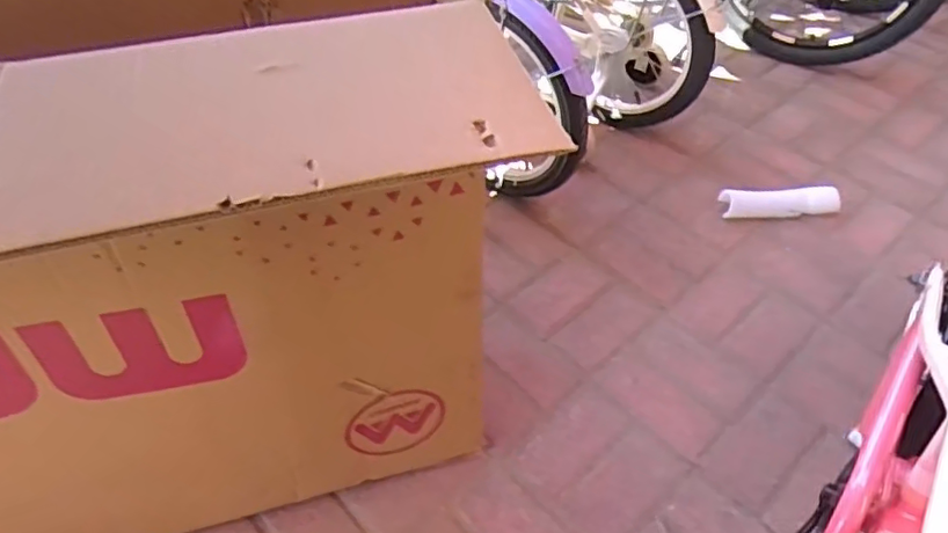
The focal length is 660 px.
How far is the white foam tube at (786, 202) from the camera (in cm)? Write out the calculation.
Opposite edges: (719, 201), (840, 197)
True span ~ 23.5 cm
Span in the image = sqrt((840 - 719)**2 + (201 - 197)**2) = 121 px
Distance from the camera = focal length * true span / span in the image = 660 * 23.5 / 121 = 128.2 cm
